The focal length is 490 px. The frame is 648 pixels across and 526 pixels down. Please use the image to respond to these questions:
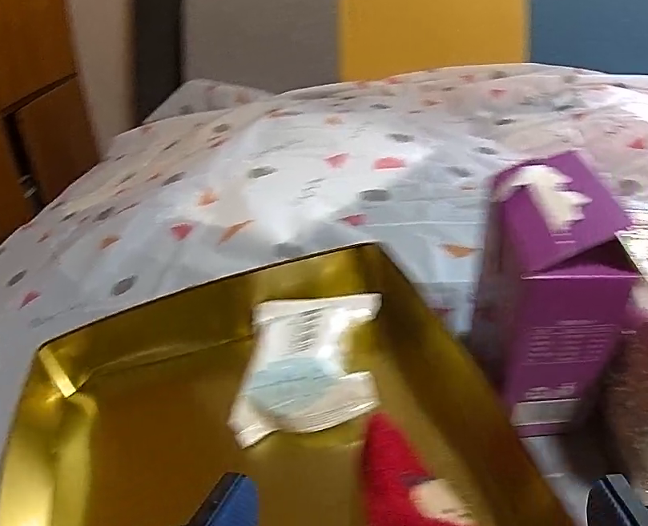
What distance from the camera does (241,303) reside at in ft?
1.19

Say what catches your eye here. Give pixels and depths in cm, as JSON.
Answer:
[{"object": "gold tray", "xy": [122, 424], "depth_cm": 31.5}, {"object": "red sock", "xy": [426, 520], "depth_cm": 18.7}, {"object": "purple box", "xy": [554, 296], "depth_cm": 20.1}, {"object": "white wrapped packet", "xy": [306, 376], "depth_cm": 26.7}]

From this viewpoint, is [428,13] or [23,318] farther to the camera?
[428,13]

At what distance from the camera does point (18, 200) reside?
3.744ft

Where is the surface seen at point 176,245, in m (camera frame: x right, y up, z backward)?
(-0.158, 0.022, -0.509)

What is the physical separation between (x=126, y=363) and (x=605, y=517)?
1.159 ft

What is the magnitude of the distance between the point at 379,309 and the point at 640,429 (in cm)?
20.4

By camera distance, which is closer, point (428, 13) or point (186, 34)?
point (428, 13)

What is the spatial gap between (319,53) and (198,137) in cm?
34.4

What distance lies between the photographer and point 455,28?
91.1 centimetres

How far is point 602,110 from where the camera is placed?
650mm

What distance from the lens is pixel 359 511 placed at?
0.23 meters

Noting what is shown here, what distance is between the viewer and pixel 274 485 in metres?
0.26

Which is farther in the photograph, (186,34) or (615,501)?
(186,34)

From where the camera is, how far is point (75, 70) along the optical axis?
53.02 inches

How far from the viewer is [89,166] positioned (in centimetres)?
144.7

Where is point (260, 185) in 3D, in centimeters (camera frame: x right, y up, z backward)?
(-7.3, 8.9, -55.5)

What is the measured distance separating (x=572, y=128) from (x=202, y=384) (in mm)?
625
